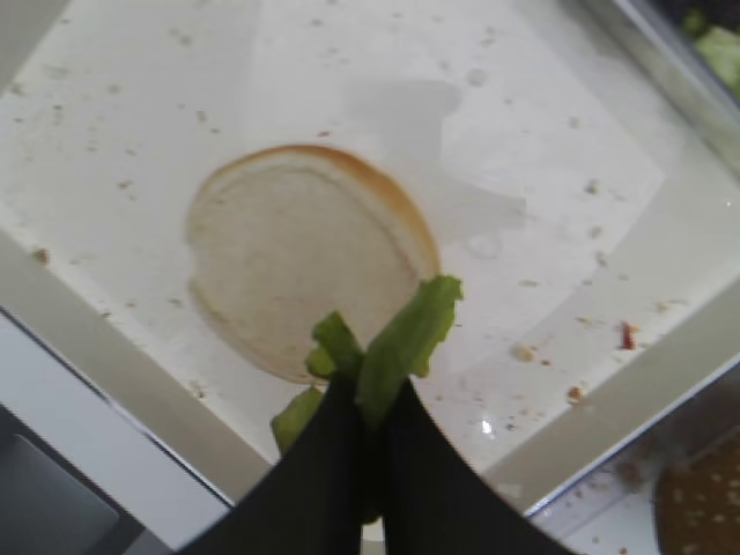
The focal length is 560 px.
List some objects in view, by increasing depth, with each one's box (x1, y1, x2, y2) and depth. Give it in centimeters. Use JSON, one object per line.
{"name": "metal food container", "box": [583, 0, 740, 173], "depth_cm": 14.8}
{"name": "brown round food", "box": [654, 435, 740, 555], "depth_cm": 18.9}
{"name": "bread bun", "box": [187, 146, 439, 383], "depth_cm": 20.6}
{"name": "white tray", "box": [0, 0, 740, 510], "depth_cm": 21.0}

